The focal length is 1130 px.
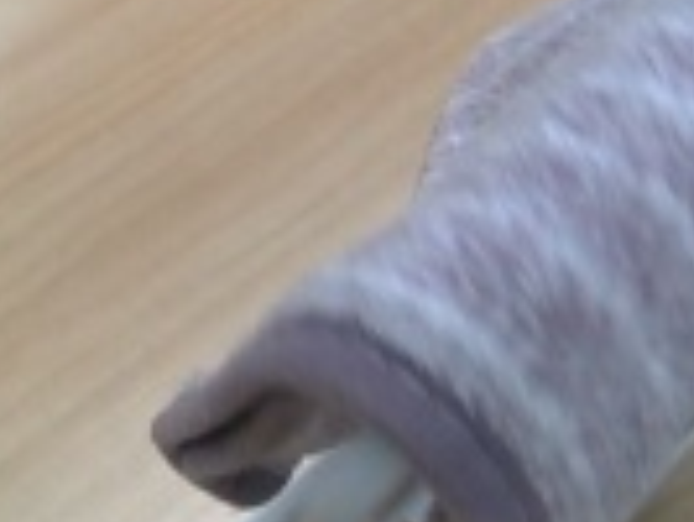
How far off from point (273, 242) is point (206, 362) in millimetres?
43

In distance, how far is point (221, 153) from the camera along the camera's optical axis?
35.1 centimetres

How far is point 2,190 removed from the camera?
33.5cm

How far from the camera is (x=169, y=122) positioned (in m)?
0.354

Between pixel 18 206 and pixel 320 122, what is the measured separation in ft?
0.322

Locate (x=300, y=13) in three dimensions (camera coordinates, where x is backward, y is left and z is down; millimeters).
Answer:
(-380, 16, -85)

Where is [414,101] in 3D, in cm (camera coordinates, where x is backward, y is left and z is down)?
(-36.9, -2.2, -5.3)

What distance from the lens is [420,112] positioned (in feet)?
1.203

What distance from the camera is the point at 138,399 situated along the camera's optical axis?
311mm

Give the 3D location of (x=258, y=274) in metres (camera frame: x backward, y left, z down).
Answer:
(-0.333, 0.026, 0.003)

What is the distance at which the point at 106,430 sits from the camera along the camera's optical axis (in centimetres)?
30.6

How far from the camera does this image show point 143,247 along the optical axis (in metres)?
0.332

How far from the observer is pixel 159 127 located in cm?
35.2

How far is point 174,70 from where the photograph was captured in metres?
0.364
